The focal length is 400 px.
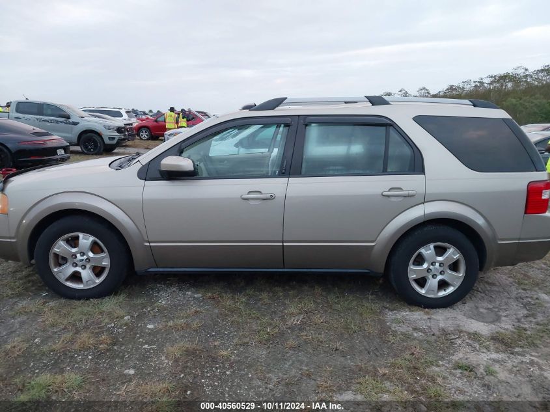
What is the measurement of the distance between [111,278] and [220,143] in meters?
1.50

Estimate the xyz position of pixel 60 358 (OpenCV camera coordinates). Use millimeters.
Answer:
(-1482, 1051, 2750)

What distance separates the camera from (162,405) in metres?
2.32

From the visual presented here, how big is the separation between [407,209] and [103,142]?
1252 cm

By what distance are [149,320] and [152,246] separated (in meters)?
0.61

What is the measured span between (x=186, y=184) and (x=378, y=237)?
1.66 metres

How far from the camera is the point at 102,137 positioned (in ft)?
44.1

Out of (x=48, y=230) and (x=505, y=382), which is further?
(x=48, y=230)

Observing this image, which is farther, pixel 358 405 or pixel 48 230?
pixel 48 230

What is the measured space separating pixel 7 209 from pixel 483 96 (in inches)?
1013

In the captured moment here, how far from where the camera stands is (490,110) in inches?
136

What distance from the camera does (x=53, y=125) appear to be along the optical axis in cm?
1353

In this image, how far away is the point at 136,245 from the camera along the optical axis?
338 centimetres

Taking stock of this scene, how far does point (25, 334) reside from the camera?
3.01 metres

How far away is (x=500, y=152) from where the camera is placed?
10.9 feet

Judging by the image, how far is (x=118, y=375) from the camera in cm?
258

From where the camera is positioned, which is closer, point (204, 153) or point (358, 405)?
point (358, 405)

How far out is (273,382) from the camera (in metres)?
2.53

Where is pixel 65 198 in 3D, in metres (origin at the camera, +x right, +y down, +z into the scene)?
(-1.77, -0.07, 3.36)

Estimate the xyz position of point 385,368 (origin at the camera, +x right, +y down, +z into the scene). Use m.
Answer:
(0.74, 1.08, 2.65)

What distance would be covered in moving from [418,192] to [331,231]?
2.52 ft

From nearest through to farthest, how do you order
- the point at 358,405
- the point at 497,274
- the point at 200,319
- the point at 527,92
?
the point at 358,405
the point at 200,319
the point at 497,274
the point at 527,92

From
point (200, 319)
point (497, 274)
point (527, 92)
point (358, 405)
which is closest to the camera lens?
point (358, 405)
